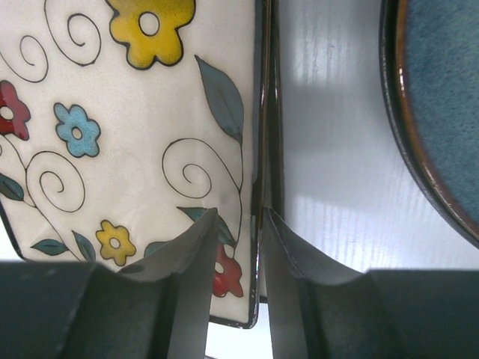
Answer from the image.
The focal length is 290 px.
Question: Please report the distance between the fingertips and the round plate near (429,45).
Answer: Estimated at 4.1 in.

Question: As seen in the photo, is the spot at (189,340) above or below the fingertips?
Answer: The spot at (189,340) appears below the fingertips in the photo.

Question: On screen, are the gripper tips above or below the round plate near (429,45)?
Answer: In the photo, the gripper tips are below the round plate near (429,45).

